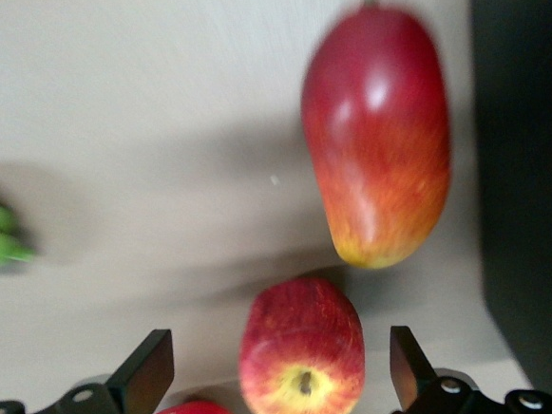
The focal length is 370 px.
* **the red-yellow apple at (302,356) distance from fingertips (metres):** 0.015
